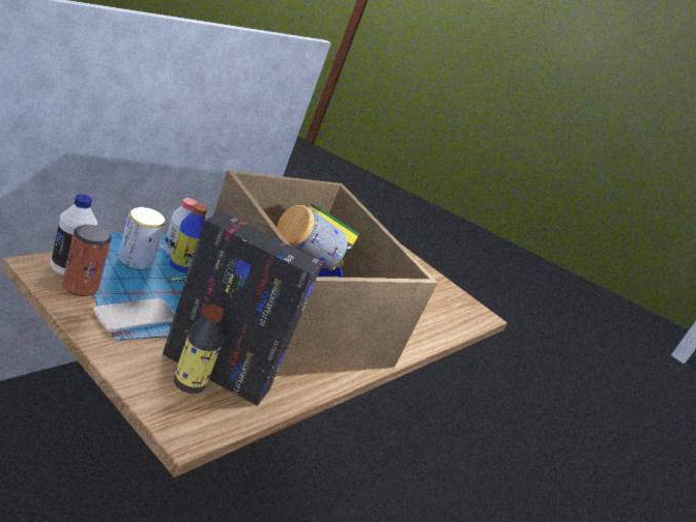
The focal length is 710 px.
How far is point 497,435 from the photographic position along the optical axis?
263.5 cm

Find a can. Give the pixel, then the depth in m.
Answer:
(141, 238), 1.426 m

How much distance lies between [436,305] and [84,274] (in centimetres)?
89.4

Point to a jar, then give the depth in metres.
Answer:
(313, 235), 1.378 metres

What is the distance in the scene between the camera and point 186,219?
148.0 cm

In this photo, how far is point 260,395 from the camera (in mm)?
1240

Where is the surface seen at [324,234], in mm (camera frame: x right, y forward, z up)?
(-46, 1401, 52)

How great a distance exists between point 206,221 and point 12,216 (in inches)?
31.34

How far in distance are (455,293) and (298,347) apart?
723 millimetres

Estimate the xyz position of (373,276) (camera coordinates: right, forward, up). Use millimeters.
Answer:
(55, 1563, -33)

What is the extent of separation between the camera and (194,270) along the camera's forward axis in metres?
1.19

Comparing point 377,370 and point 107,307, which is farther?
point 377,370

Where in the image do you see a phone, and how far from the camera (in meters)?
[134,315], 1.321 meters

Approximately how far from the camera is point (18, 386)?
6.484 feet

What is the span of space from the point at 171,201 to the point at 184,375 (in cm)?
95.8

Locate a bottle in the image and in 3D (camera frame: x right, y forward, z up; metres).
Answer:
(200, 351), at (-0.243, 1.173, -0.149)

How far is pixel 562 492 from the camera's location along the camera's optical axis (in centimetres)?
249.0

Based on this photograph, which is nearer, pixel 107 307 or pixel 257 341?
pixel 257 341

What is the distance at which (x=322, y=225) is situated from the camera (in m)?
1.40

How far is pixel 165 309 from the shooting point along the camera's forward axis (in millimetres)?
1373

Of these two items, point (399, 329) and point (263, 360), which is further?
point (399, 329)
